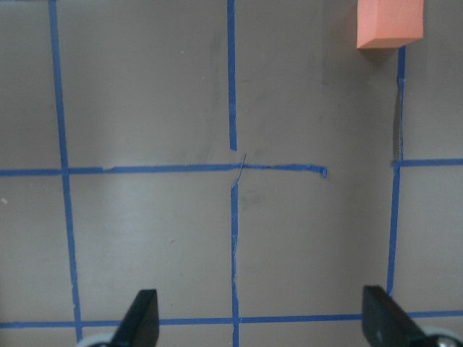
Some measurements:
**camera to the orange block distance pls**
16 inches

